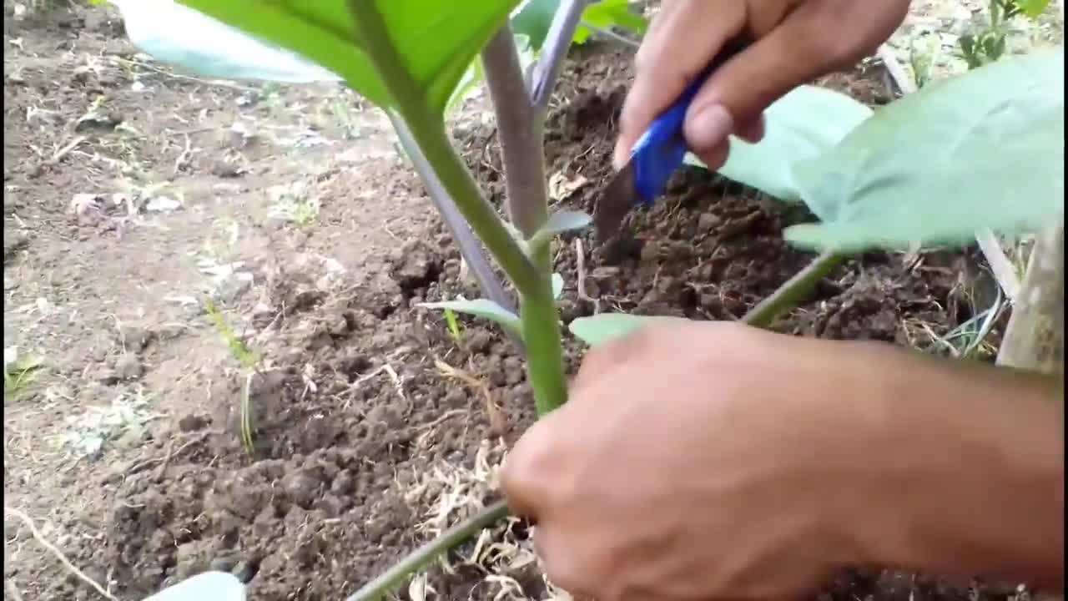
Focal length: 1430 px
Prompt: Would you mind estimating how wide the pruning knife near (654, 156) is in cm? Leave out the unit.
Response: 1.9

Prompt: Seen from the camera, which is farther off, the pale green leaf near (790, 139) or the pruning knife near (654, 156)?
Response: pale green leaf

